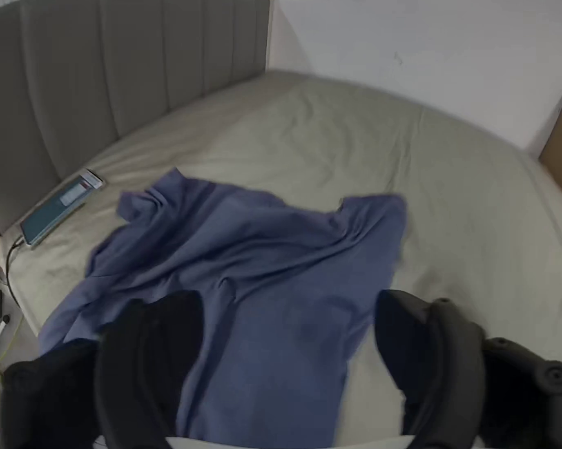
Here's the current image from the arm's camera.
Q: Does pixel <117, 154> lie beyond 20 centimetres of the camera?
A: Yes
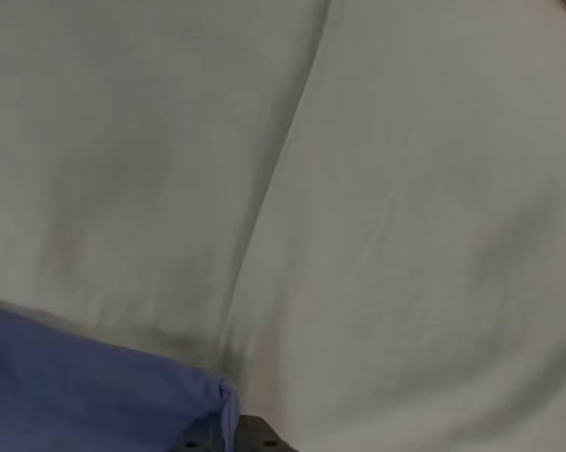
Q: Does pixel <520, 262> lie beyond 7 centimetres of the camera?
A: Yes
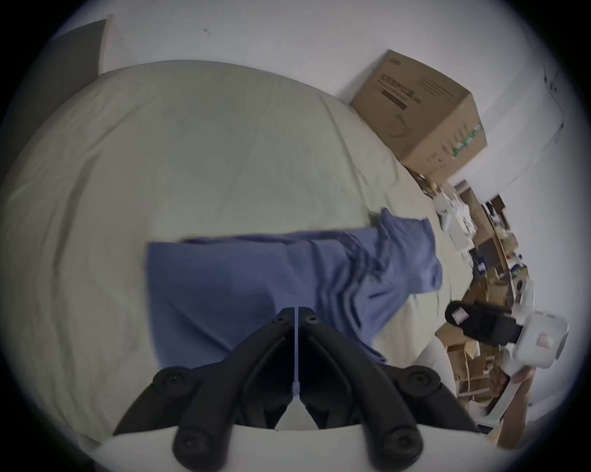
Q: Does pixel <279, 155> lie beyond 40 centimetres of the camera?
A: No
